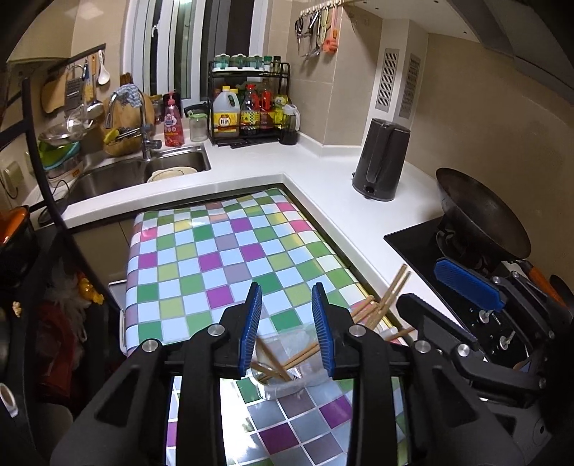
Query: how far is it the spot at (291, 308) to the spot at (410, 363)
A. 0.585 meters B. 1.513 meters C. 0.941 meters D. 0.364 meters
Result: D
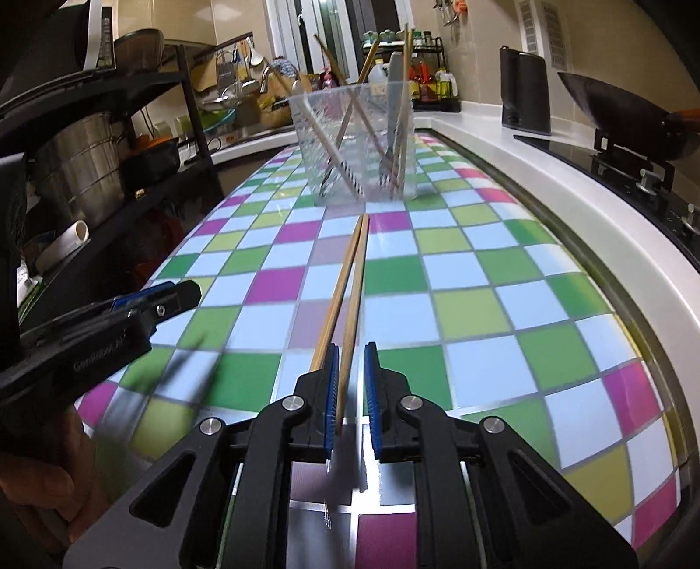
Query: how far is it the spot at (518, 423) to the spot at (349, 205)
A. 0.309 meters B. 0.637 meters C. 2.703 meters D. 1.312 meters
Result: A
